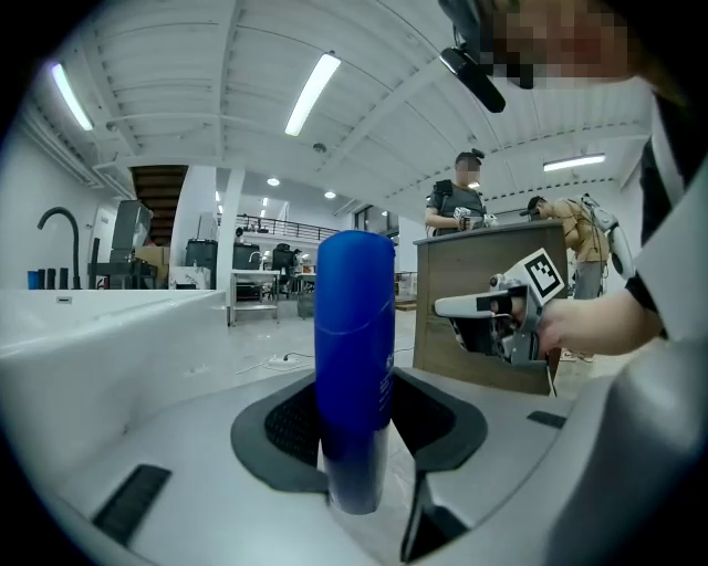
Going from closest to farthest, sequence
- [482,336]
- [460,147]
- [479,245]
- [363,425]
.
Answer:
[363,425]
[482,336]
[479,245]
[460,147]

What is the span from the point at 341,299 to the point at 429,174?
4.009 meters

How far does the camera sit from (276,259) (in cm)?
325.2

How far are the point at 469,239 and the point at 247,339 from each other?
2065 mm

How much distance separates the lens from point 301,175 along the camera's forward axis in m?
2.893

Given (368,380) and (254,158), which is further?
(254,158)

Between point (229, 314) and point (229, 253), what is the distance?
3.062ft

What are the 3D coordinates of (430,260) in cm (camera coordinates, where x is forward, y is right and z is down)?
(56.5, 26.6, -8.5)

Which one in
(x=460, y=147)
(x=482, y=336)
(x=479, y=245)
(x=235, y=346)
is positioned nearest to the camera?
(x=482, y=336)

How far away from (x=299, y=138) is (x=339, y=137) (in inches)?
25.53

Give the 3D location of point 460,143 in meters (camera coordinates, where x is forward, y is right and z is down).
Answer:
(1.968, 1.697, -2.301)

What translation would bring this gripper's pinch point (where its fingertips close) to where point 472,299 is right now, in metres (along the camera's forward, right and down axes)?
(0.090, 0.150, -0.033)

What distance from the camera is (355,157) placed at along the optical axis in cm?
260.4

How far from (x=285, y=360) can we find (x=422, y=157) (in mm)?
3629

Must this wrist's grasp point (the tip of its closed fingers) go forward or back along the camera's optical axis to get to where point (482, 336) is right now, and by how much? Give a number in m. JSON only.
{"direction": "forward", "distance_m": 0.112}

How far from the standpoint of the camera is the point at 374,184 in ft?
11.574

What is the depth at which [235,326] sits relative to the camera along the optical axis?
2.057 metres

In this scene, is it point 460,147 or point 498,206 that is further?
point 498,206

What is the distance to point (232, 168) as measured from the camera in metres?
2.140

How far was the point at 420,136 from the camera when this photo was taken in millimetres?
2011

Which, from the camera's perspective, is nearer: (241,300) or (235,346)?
(235,346)

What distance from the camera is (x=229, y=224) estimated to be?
7.207ft

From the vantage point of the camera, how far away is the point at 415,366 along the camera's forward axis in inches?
23.54

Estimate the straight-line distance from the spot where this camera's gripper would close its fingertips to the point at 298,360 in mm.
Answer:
1286

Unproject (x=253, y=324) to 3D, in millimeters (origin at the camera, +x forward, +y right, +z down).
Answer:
(2289, -1568, 621)

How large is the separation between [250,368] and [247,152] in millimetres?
3436

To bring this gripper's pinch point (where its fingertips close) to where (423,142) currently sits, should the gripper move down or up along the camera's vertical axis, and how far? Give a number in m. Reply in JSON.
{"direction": "up", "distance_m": 2.364}
